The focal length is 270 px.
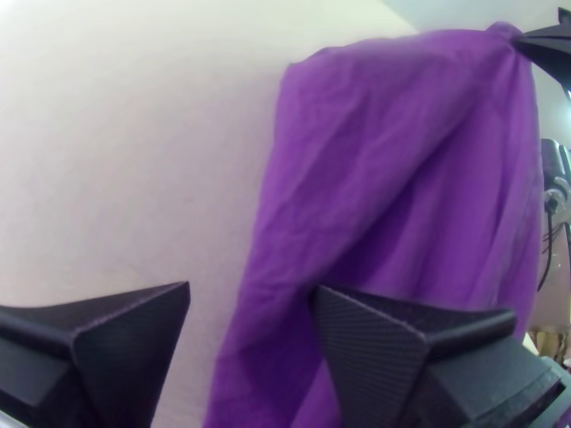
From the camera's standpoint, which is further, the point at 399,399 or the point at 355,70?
the point at 355,70

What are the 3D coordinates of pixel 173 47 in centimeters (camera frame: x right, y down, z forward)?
(-7.8, -12.4, 16.3)

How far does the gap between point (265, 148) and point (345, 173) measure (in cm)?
7.9

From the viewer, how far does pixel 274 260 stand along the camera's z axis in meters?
0.102

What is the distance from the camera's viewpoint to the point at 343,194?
103 millimetres

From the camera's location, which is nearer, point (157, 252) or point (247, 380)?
point (247, 380)

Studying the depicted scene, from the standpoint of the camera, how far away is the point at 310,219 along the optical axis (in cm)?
10.1

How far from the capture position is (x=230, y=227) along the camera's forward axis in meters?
0.149

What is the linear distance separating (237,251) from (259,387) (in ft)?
0.241

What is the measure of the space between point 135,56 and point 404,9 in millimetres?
471

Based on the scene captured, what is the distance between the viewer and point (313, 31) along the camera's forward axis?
22.5 cm

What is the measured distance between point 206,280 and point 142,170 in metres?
0.071

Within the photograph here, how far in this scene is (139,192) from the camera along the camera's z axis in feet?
0.435

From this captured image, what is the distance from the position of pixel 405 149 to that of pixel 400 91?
30mm

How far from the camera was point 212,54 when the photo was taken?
17.3 centimetres

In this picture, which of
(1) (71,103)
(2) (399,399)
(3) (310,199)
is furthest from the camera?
(1) (71,103)

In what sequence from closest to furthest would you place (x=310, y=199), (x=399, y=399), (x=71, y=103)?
(x=399, y=399) → (x=310, y=199) → (x=71, y=103)

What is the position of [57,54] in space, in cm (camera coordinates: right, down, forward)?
(-16.6, -12.5, 12.5)

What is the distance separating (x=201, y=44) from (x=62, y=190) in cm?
14.4

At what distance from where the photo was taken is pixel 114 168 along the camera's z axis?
130 mm

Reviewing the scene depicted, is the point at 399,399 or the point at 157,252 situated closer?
the point at 399,399

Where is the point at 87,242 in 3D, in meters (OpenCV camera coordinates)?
(-0.103, 0.015, 0.115)

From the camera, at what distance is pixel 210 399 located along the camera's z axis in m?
0.113
